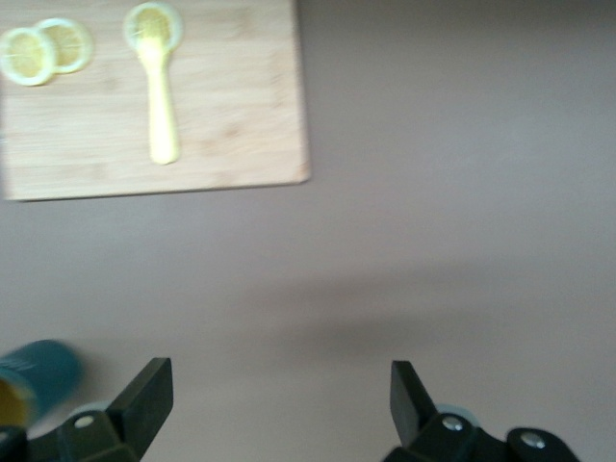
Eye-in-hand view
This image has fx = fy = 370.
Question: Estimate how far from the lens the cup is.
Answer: about 384 mm

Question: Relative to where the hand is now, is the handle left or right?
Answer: left

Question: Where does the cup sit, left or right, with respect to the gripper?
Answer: left

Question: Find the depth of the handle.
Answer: about 427 mm

